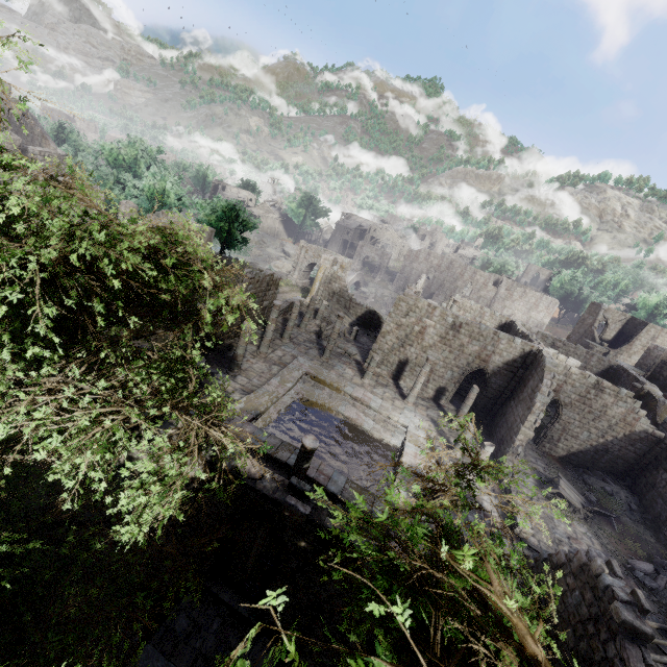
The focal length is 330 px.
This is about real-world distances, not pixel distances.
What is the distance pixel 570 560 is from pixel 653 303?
79.5m

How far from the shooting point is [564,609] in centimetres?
1095

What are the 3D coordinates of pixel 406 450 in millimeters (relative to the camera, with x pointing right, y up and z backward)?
(4048, -6460, -18375)

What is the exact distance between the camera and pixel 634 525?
65.0ft

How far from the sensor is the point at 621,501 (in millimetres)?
21062

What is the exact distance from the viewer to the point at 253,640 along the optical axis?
912 cm

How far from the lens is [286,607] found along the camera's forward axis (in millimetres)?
8688

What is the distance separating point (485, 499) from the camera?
17500 millimetres

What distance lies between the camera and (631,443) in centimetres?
2275

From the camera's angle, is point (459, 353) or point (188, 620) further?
point (459, 353)

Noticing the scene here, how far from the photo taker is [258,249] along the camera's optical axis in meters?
77.2

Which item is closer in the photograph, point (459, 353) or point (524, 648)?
point (524, 648)

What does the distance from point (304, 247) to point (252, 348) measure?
2689 cm

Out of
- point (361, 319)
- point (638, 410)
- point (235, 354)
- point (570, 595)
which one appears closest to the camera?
point (570, 595)

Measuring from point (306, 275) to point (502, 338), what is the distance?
1245 inches

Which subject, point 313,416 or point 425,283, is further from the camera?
point 425,283

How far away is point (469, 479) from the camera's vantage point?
4.93 meters

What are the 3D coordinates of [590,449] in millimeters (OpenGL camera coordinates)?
(18271, -8265, -23719)

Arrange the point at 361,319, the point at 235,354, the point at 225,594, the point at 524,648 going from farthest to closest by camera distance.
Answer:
the point at 361,319 > the point at 235,354 > the point at 225,594 > the point at 524,648

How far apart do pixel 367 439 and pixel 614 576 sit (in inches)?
441

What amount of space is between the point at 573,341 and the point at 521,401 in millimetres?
26343

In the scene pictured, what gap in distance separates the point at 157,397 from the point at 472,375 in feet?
106

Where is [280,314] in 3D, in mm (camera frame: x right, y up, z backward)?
(-4759, 1743, -30156)
